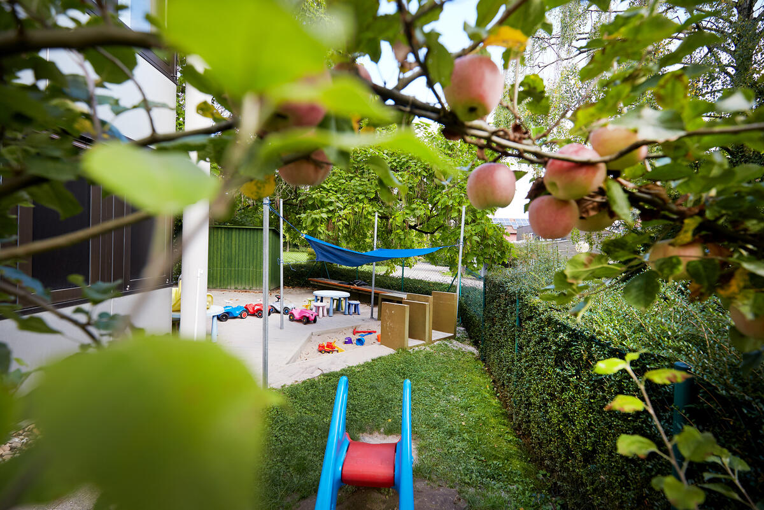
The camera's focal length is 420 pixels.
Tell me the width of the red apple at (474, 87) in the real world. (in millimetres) 70 millimetres
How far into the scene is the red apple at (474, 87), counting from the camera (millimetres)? 441 millimetres
